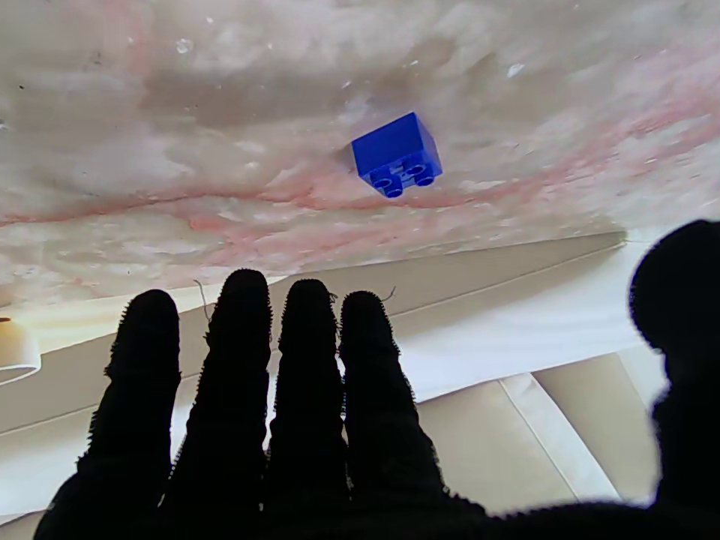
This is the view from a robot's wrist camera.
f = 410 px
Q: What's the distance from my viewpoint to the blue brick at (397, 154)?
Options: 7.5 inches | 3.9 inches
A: 7.5 inches
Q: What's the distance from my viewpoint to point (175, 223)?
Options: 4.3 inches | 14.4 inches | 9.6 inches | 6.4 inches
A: 9.6 inches
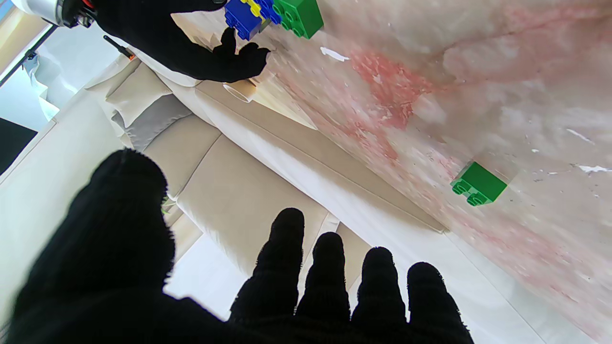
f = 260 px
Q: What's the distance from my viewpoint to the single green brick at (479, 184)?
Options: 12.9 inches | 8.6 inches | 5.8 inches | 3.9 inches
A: 8.6 inches
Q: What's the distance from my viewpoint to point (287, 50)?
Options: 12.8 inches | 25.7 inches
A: 12.8 inches
